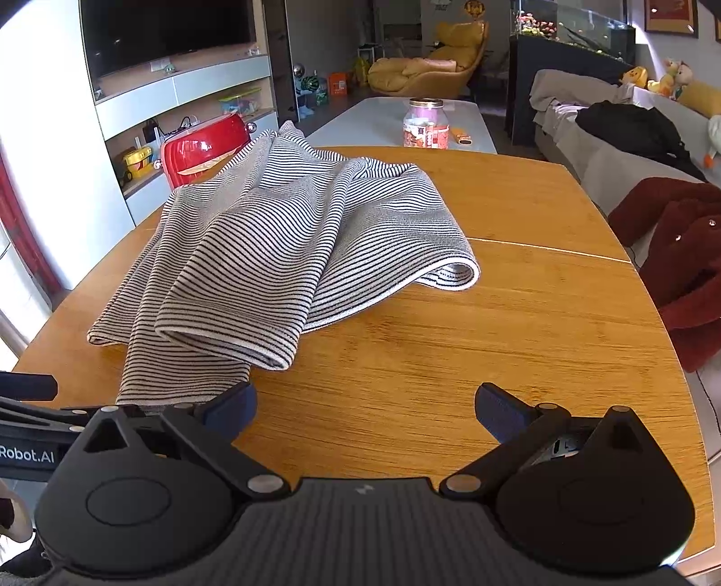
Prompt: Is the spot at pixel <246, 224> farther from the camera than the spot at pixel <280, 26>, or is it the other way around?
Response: the spot at pixel <280, 26>

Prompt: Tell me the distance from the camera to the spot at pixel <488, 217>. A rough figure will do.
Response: 32 cm

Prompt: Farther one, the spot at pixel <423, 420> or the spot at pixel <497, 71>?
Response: the spot at pixel <497, 71>

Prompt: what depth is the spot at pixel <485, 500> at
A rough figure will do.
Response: 5 cm

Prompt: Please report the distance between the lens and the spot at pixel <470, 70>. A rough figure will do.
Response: 200 cm

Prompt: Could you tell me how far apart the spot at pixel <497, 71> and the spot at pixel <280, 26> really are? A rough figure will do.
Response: 310 cm

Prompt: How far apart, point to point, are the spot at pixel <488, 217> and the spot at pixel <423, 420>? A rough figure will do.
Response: 23 cm

